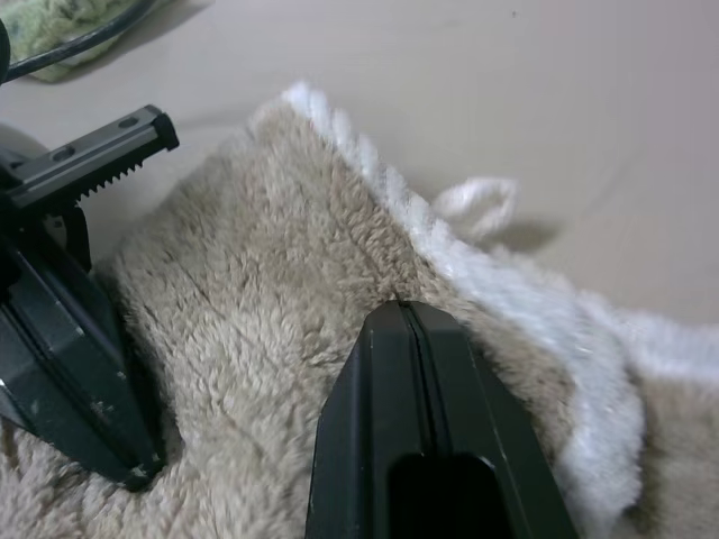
Given the point at (180,416) and the point at (334,116), the farther one from the lens is the point at (334,116).
The front-to-back separation from the point at (467,396) back to the point at (140,407) is 0.02m.
When the point at (537,449) and the point at (276,373) are compared by distance to the camera, the closer is the point at (537,449).
In camera coordinates, the point at (260,441) has a depth of 0.08m.
